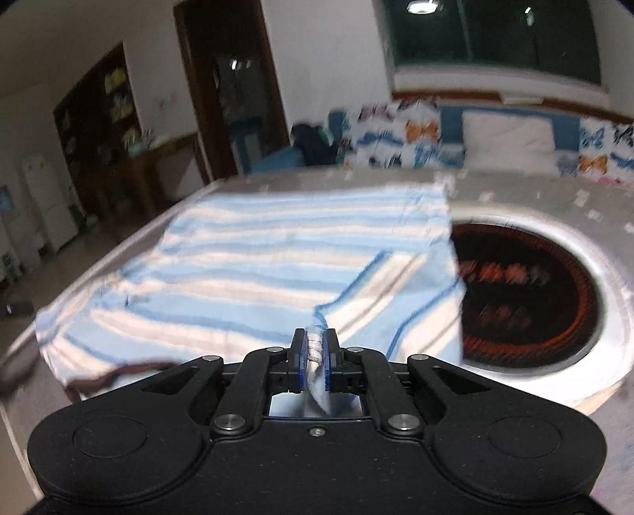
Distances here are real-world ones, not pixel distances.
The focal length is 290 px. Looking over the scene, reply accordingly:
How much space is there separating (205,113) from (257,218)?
2.42 meters

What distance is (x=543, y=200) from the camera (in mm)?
296

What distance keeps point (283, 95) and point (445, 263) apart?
2116 millimetres

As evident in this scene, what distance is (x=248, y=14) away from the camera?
5.148ft

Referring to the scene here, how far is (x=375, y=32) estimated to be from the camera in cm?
150.5

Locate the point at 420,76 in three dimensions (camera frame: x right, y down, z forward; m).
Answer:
(0.751, -1.361, 1.752)

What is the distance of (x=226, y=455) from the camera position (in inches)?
1.81

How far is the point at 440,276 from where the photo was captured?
0.737 ft

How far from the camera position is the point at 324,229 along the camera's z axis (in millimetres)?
323

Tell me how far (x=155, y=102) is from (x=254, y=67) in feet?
3.79

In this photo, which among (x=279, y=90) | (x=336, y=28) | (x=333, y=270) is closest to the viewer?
(x=333, y=270)

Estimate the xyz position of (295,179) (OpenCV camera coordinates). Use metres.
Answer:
(-0.040, -0.147, 0.508)

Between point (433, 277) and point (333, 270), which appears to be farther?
point (333, 270)

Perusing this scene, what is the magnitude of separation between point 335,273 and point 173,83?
277.4 cm

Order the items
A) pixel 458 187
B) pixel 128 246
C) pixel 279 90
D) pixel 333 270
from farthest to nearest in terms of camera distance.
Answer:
1. pixel 279 90
2. pixel 128 246
3. pixel 458 187
4. pixel 333 270

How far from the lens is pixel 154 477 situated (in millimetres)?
35

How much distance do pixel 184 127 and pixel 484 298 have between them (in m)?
2.79

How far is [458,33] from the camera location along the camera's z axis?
148.8cm

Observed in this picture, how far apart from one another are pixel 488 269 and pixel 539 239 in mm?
86

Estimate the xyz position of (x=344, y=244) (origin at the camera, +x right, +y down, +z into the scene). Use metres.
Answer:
(0.027, -0.018, 0.288)

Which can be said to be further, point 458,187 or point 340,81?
point 340,81

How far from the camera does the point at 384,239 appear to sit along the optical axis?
0.934ft

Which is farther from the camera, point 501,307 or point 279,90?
point 279,90
